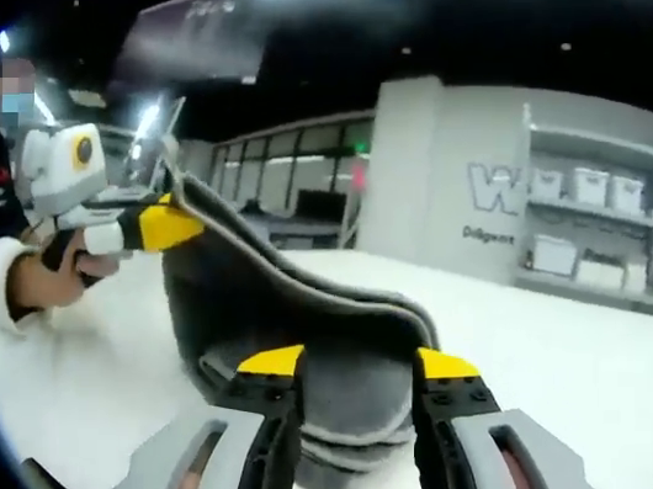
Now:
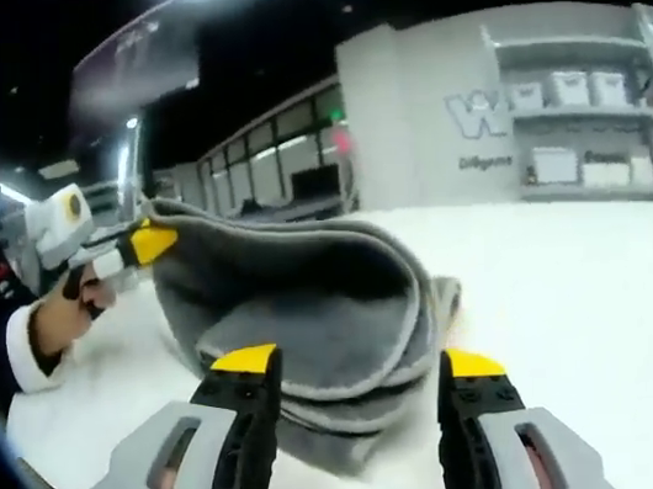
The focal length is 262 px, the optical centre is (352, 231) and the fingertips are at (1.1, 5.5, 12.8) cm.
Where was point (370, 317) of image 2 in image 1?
[379, 374]
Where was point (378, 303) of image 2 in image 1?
[387, 362]
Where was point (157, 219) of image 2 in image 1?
[181, 202]
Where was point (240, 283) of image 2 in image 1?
[254, 304]
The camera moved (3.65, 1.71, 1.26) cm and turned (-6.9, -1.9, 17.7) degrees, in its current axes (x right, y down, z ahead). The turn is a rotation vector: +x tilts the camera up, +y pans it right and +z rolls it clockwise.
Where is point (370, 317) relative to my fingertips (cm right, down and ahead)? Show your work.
In image 1: (379, 374)
Lens distortion: too large to triangulate
Estimated depth ~ 15.0 cm
Right of the camera ~ 1.1 cm
Down from the camera ~ 5.1 cm
From the fingertips = (right, down, depth) - fingertips = (1.1, 5.1, 15.0) - (1.1, 5.5, 12.8) = (0.0, -0.4, 2.2) cm
Between the fingers? no
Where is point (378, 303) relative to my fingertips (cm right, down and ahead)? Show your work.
In image 1: (387, 362)
Lens distortion: too large to triangulate
Estimated depth ~ 15.7 cm
Right of the camera = (x - centre x) * depth / focal length = (378 - 352) * 15.7 / 262 = 1.6 cm
Down from the camera = (y - centre y) * depth / focal length = (303 - 231) * 15.7 / 262 = 4.3 cm
From the fingertips = (right, down, depth) - fingertips = (1.6, 4.3, 15.7) - (1.1, 5.5, 12.8) = (0.5, -1.2, 2.9) cm
Between the fingers? no
